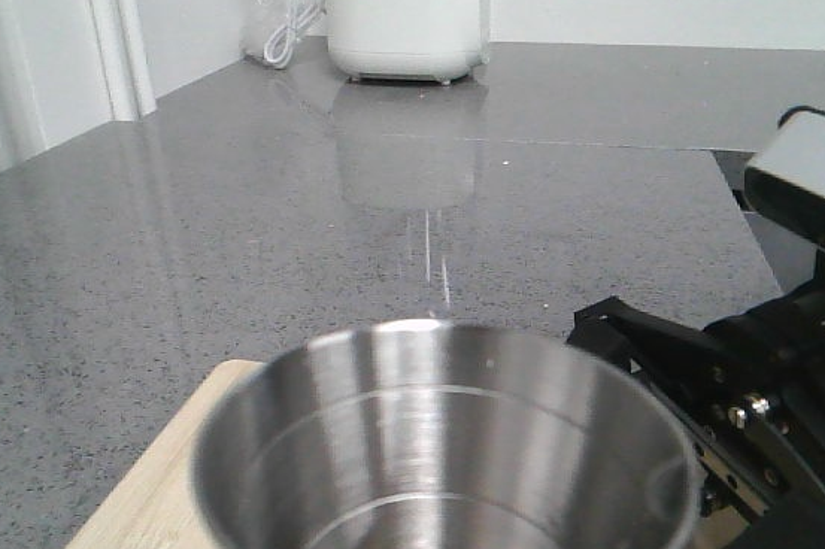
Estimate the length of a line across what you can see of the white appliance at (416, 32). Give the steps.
Physical size ≈ 20.4 cm
Edges: (328, 32), (488, 32)
Apparent size = 488 - 328 = 160 px
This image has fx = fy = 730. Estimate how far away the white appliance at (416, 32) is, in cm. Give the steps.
Distance from the camera = focal length · physical size / apparent size = 730 · 20.4 / 160 = 93.1 cm
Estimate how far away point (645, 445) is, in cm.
10.9
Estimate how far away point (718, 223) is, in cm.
56.4
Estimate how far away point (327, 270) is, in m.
0.486
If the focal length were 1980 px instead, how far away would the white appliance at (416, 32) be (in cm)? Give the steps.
Distance from the camera = focal length · physical size / apparent size = 1980 · 20.4 / 160 = 252.4 cm
